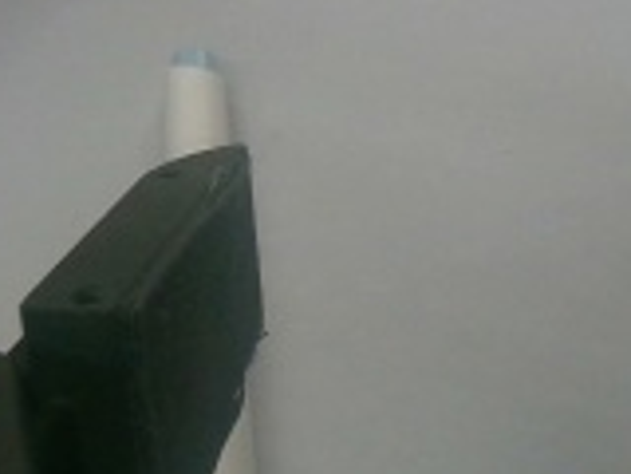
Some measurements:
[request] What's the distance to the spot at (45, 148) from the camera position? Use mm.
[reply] 198 mm
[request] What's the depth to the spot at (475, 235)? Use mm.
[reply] 164 mm
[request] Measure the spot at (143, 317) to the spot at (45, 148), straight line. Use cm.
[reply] 13.4 cm
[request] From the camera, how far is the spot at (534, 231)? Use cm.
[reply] 16.1 cm
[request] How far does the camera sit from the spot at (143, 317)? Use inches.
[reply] 2.9 in
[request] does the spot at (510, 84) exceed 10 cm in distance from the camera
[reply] Yes
